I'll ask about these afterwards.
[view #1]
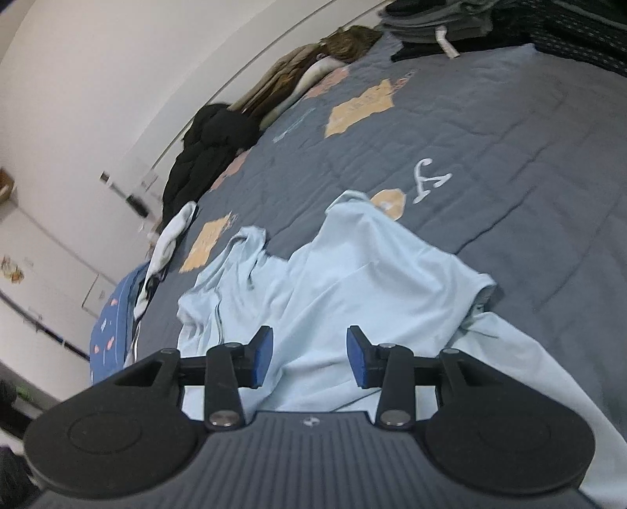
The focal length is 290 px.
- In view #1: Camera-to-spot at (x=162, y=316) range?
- 0.666 m.
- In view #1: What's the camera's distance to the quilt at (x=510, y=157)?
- 0.238 m.
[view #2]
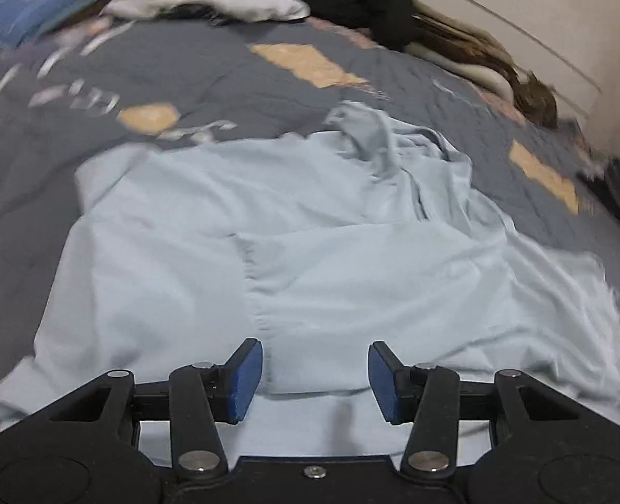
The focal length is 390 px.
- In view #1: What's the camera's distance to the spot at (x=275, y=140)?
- 0.898 m.
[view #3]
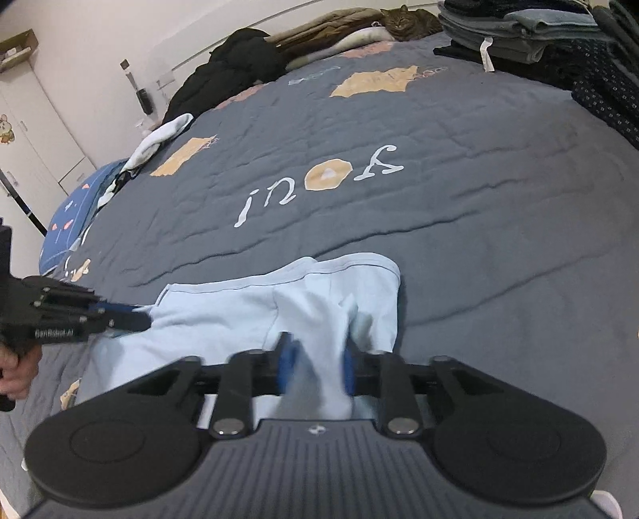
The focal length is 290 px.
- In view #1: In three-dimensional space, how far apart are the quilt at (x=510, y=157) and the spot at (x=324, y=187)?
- 0.305 m.
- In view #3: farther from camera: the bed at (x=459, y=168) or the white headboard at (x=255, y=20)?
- The white headboard.
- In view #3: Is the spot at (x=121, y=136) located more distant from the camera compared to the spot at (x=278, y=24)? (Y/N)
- Y.
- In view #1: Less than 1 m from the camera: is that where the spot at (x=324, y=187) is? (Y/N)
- Y.
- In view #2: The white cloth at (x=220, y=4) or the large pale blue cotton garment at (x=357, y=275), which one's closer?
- The large pale blue cotton garment.
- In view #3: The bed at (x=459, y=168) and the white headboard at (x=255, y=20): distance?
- 1.547 m.
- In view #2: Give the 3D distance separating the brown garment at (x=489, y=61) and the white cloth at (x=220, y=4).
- 1.094 m.
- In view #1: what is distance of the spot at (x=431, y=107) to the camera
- 0.396 m.
